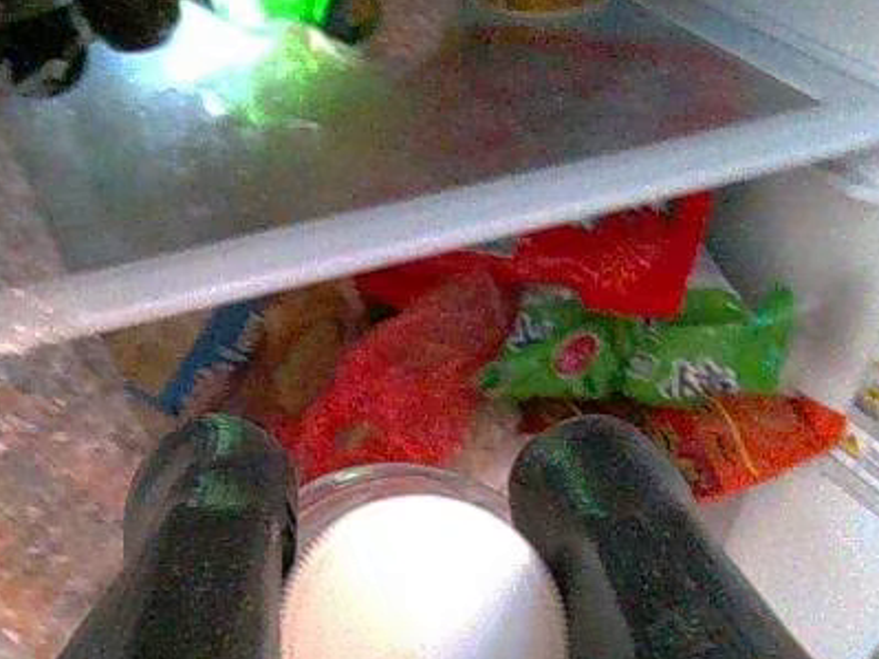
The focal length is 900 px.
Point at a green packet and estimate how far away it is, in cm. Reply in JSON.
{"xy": [562, 353], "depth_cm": 47.8}
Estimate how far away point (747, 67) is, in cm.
47.7
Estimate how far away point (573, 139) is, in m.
0.432
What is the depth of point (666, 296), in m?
0.458
